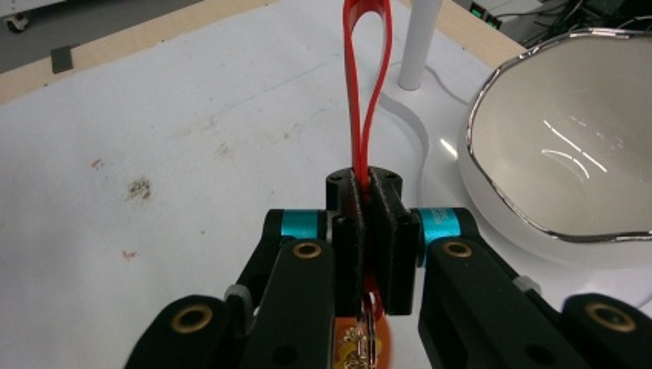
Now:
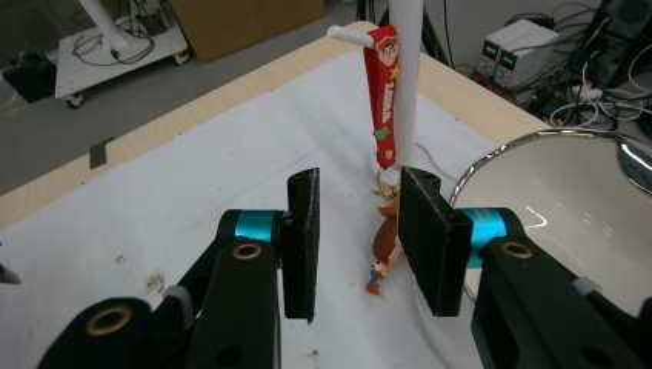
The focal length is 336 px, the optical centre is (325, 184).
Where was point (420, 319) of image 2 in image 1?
hidden
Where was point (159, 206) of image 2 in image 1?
[140, 113]
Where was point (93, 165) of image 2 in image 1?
[56, 69]
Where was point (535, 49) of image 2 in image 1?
[520, 17]
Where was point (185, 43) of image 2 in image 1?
out of view
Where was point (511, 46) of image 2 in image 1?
[496, 11]
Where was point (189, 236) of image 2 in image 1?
[177, 143]
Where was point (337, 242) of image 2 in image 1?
[340, 156]
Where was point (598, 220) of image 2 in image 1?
[611, 134]
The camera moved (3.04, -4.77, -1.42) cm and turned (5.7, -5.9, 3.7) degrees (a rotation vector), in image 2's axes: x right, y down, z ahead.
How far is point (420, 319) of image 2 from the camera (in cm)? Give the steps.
Same point in image 1: hidden, so can't triangulate
Estimated depth: about 23.5 cm
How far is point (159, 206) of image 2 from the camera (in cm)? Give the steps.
Same point in image 1: (140, 113)
Lens distortion: small
With the camera's turn undone = (140, 113) rotated by (-5.7, 5.9, -3.7) degrees = (182, 160)
Parallax in y = 160 - 206 = -46 px
Pixels from centre = 160 - 184 = -24 px
Depth = (focal length * move down - pixels from centre * move ahead) / parallax = (336 * (-4.77) - (-24) * (-1.42)) / (-46) = (-1602.72 - 34.08) / (-46) = -1636.8 / (-46) = 35.6 cm
